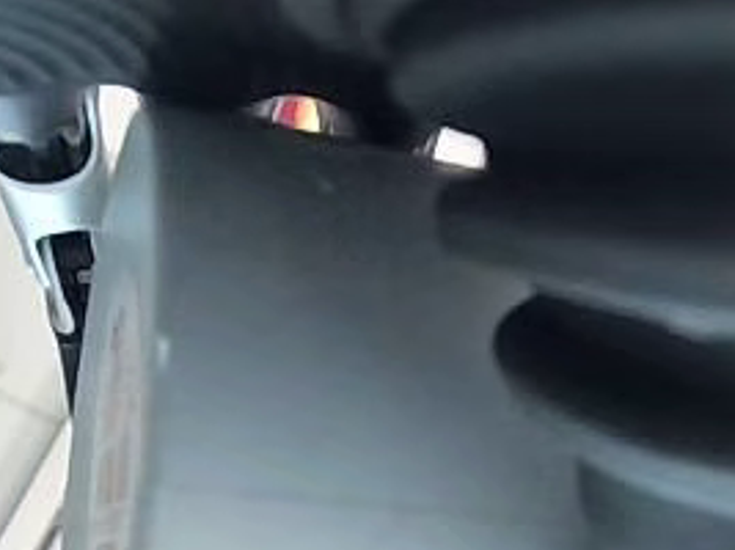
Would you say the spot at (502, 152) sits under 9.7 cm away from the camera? Yes
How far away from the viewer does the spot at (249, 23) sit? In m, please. 0.083 m
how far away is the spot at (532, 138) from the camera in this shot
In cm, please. 6.2 cm
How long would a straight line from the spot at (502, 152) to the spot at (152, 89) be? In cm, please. 4.3 cm
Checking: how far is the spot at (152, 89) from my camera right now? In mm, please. 91 mm
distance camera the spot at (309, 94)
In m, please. 0.092 m
